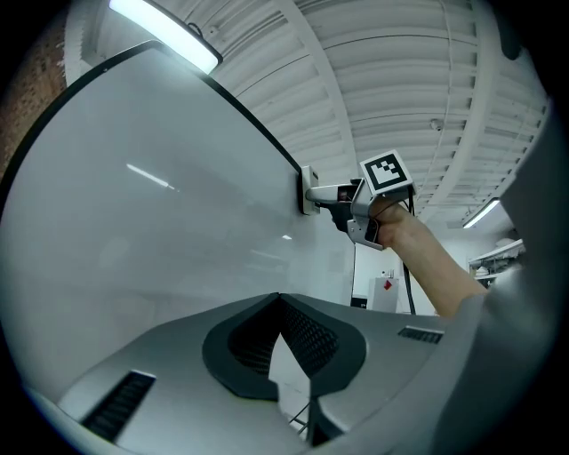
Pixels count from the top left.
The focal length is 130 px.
1. What distance separates the eraser from the camera? Not visible? Then just say "none".
30.0 cm
2. From where this photo was taken, how far away is the point at (x=215, y=145)?
17.6 cm
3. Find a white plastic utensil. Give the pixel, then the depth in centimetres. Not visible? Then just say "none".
none
